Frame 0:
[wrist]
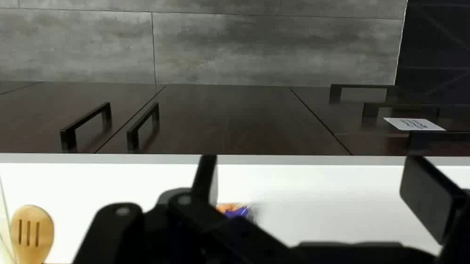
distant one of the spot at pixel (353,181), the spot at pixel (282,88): The spot at pixel (282,88)
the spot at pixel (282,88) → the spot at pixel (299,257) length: 1.14 m
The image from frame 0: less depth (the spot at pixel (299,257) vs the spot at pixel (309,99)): The spot at pixel (299,257)
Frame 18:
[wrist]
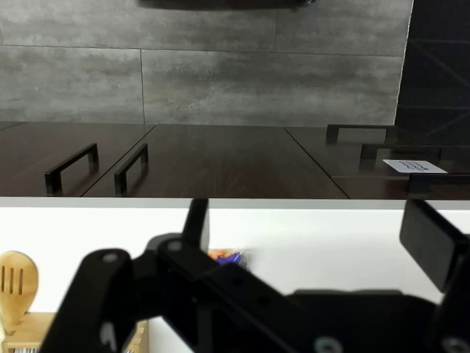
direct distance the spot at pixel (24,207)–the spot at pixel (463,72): 1.45 m
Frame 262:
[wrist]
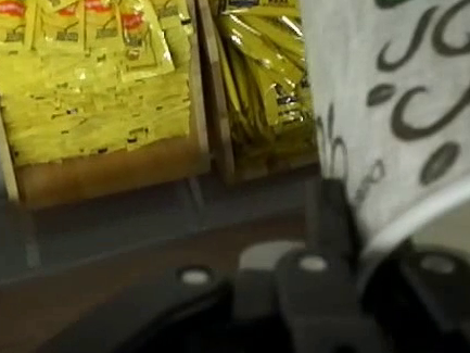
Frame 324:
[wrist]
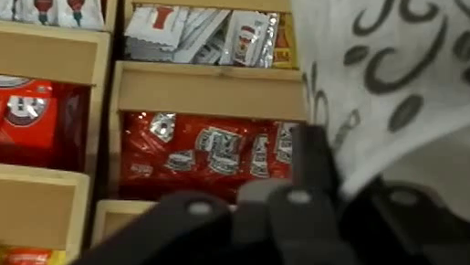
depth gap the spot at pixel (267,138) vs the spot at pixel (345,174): 0.37 m
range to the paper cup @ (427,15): 0.14 m
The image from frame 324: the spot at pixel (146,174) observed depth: 0.52 m
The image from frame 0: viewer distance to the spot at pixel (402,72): 1.33 m
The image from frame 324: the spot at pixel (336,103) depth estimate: 0.15 m
